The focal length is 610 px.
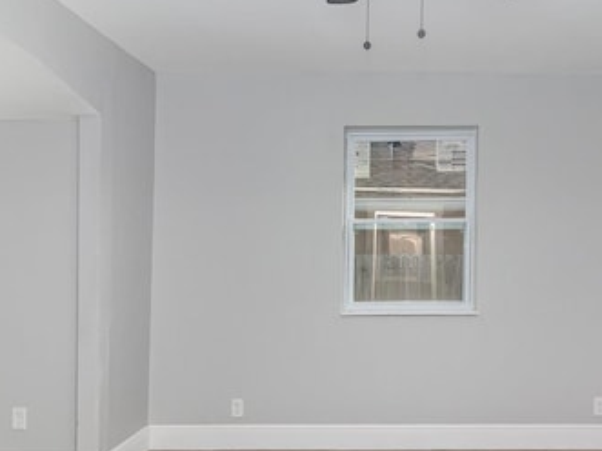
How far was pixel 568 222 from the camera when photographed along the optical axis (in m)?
4.01

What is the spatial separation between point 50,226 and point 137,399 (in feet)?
4.03

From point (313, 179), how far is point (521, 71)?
62.6 inches

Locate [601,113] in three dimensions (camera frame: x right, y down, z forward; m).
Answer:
(2.06, -0.78, 4.01)

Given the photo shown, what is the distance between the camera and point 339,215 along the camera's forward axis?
168 inches

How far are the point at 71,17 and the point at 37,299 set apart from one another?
1658mm

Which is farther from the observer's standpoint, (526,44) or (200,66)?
(200,66)

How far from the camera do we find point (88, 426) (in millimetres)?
3738

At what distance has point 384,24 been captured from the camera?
3394 mm

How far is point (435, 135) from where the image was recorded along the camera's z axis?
168 inches

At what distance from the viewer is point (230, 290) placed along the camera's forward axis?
14.3 ft

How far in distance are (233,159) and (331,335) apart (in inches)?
54.9

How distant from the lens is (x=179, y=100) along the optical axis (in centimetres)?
449

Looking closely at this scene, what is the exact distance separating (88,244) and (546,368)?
119 inches

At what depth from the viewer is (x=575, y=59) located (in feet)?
12.3

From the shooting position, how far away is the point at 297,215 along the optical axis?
14.2ft

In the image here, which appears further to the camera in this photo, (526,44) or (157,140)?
(157,140)

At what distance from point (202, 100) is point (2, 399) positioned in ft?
7.42

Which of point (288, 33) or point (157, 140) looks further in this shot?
point (157, 140)

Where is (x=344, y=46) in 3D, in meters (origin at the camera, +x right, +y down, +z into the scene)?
(0.28, -1.07, 3.75)

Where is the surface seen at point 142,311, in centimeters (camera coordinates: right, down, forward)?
(-103, 58, 429)
